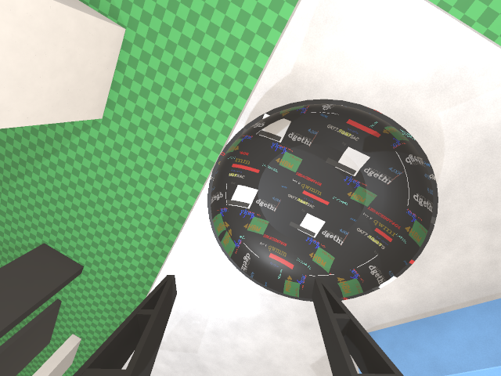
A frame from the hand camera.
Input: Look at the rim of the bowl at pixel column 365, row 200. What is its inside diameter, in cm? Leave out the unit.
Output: 15.4
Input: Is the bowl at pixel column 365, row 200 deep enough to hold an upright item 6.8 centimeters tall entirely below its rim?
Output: No.
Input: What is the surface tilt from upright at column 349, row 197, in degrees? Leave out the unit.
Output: 90
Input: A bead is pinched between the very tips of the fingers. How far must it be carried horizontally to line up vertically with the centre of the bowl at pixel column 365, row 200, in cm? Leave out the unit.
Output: 3.5
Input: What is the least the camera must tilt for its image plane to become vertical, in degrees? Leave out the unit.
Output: 67
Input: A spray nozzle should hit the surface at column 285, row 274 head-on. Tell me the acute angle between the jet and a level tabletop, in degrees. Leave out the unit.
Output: 32
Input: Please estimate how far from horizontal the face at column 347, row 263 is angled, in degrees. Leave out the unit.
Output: 43
